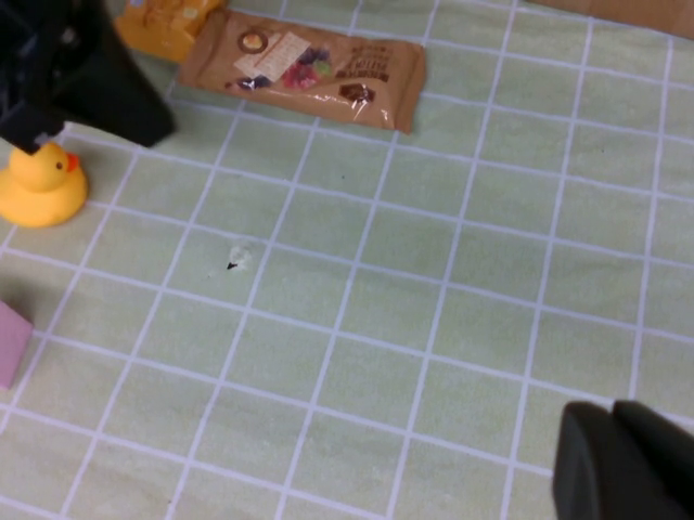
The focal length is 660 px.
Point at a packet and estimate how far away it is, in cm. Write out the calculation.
Location: (341, 78)
Edges: (192, 49), (421, 90)
Apparent size = sqrt((421 - 192)**2 + (90 - 49)**2) = 233 px
Real size ~ 14.2 cm
Distance from the camera = focal length * real size / apparent size = 660 * 14.2 / 233 = 40.2 cm
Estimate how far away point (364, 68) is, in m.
0.384
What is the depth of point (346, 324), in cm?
33.4
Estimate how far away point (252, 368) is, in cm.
32.8
